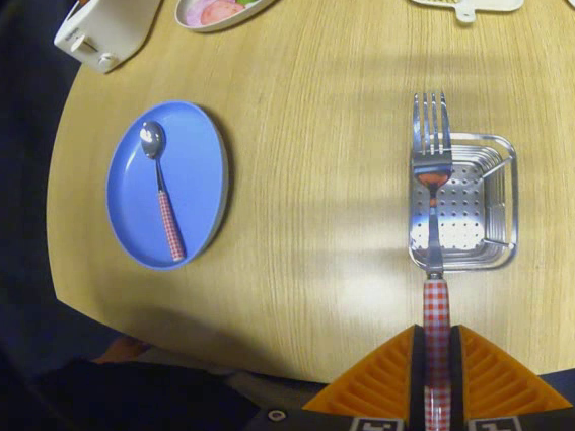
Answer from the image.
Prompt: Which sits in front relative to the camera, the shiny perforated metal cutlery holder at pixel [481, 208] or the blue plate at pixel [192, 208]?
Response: shiny perforated metal cutlery holder

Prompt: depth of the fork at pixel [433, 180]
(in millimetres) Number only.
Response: 163

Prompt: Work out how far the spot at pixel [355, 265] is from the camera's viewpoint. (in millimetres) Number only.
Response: 303

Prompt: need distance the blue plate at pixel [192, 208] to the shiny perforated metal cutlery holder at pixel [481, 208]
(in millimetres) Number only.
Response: 304

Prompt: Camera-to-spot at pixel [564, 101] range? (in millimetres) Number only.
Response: 227

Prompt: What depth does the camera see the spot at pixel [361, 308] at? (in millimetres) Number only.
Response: 300

